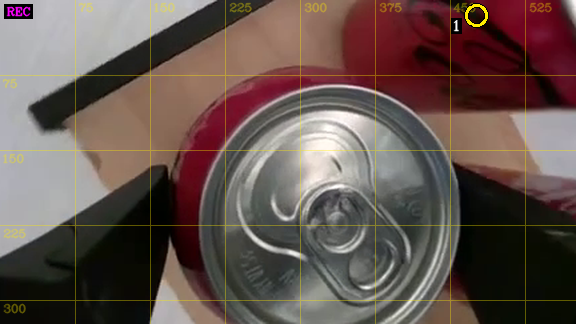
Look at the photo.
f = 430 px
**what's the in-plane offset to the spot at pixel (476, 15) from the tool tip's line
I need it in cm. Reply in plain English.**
In the wrist camera view, aligning the jaws with the spot at pixel (476, 15) takes a move of 5.1 centimeters to the right and 4.1 centimeters up.

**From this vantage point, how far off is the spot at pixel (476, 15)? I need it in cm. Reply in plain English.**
The estimated depth of the spot at pixel (476, 15) from the camera is 12.2 centimeters.

